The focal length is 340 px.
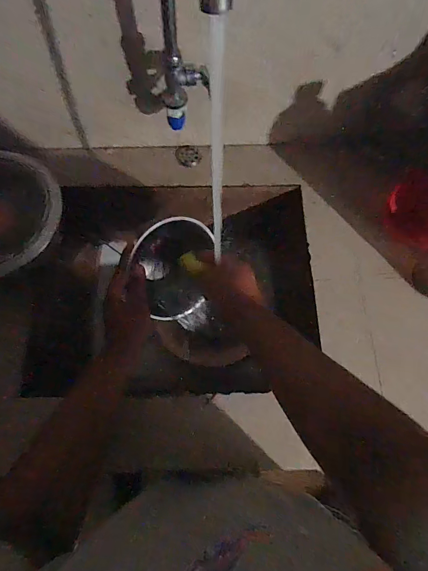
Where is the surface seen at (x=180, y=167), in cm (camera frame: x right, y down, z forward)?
(-6.8, -23.7, 68.8)

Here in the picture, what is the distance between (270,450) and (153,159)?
1.850 feet

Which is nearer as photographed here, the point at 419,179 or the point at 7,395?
the point at 7,395

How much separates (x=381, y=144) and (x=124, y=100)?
0.463 meters

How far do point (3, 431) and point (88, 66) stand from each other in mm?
567

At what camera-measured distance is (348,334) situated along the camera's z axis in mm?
582

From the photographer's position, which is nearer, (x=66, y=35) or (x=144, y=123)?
(x=66, y=35)

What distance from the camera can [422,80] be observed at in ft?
1.822

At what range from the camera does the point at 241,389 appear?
1.814ft

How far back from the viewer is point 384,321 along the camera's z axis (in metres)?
0.589

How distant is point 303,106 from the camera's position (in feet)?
2.018

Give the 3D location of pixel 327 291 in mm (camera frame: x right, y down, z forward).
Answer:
(200, 11, 603)

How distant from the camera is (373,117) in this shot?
60.5 cm

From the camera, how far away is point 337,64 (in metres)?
0.562

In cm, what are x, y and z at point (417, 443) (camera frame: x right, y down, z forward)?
(20.1, 15.5, 33.7)

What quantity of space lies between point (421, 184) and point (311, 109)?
23.6 cm

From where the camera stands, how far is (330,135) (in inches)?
25.26

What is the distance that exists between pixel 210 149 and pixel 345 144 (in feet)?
0.838

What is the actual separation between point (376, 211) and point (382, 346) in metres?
0.257

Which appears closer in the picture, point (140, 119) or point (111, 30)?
point (111, 30)

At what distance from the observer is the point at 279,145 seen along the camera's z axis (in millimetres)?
665
